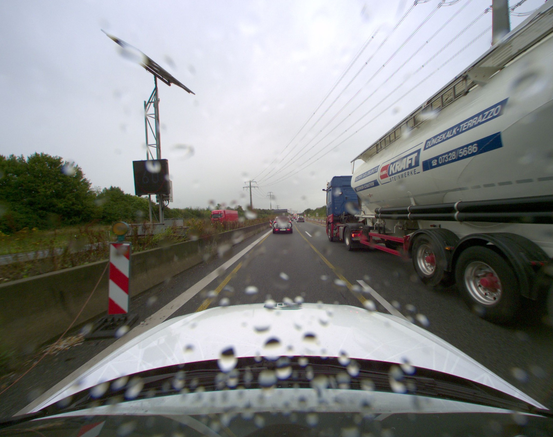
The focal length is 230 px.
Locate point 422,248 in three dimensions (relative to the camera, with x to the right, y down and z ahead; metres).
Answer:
(3.04, 0.61, 4.77)

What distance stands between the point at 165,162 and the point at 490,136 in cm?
773

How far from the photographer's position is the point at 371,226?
8828mm

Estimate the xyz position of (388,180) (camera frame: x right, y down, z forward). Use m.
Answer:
(2.94, -0.97, 5.99)

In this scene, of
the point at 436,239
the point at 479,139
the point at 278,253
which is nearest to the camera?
the point at 479,139

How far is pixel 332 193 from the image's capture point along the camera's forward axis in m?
12.7

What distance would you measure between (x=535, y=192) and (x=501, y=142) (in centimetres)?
73

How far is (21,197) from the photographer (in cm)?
3204

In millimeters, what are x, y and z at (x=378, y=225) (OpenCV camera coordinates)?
(3533, 237, 7907)

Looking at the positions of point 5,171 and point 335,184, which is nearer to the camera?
point 335,184

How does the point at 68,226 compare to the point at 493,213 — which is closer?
the point at 493,213

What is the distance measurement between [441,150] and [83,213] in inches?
1892

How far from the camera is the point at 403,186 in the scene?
5366 millimetres

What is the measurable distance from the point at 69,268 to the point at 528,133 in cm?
621

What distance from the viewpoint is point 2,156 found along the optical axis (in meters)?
33.4

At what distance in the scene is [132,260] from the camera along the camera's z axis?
3423mm

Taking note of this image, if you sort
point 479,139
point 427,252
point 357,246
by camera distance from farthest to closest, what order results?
point 357,246 → point 427,252 → point 479,139

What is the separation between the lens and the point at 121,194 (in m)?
47.1

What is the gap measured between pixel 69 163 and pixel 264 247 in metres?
44.2

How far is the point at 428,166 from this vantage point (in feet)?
14.2

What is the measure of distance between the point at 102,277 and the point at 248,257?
210 inches

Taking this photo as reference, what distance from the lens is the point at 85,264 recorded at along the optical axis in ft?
12.2
